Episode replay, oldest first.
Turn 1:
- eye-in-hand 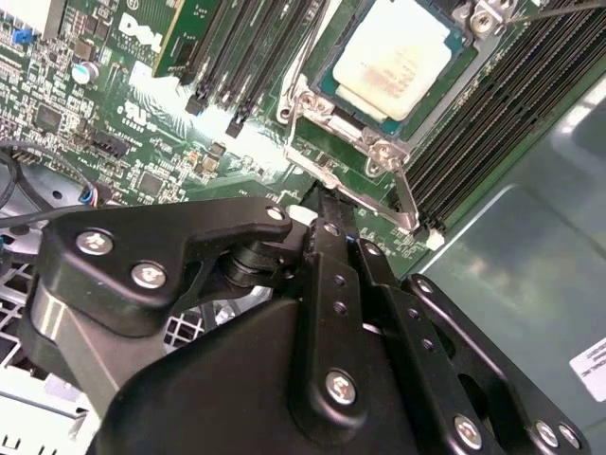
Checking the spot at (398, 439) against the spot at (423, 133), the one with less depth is the spot at (398, 439).
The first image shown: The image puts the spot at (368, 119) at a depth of 19 cm.
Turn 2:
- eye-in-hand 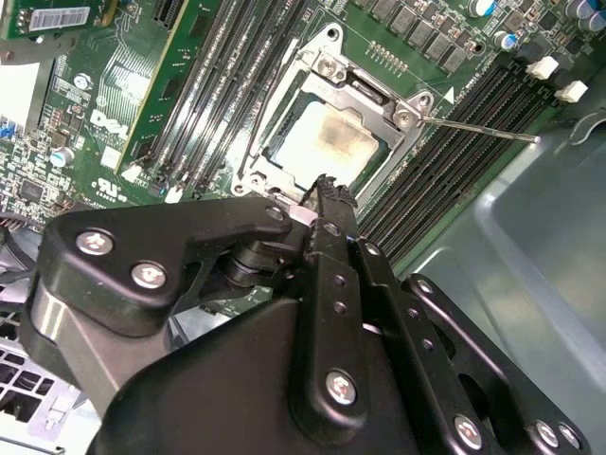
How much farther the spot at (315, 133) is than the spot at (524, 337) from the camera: 4 cm.
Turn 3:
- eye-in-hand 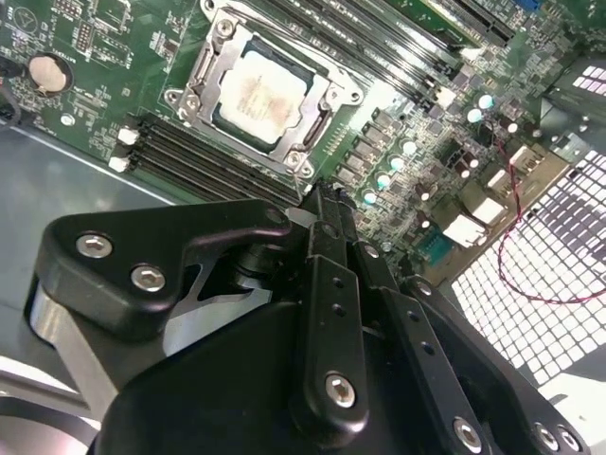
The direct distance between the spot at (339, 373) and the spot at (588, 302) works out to 16 cm.
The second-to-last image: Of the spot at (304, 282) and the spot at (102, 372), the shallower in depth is the spot at (102, 372).
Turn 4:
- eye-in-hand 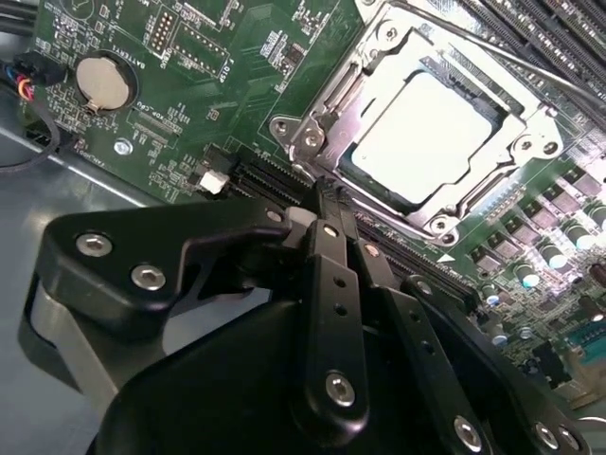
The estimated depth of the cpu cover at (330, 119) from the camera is 14 cm.
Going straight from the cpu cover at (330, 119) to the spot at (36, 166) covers 12 cm.
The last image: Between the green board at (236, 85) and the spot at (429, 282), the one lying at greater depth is the green board at (236, 85).
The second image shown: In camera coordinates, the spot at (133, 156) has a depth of 18 cm.
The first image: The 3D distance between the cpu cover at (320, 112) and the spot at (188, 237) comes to 12 cm.
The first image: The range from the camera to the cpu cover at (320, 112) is 18 cm.
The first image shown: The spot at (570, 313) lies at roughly 14 cm from the camera.
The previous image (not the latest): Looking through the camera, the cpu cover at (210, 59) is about 21 cm away.
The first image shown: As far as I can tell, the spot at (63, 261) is 6 cm from the camera.
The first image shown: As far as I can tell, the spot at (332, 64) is 17 cm from the camera.
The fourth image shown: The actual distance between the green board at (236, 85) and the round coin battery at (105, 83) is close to 5 cm.
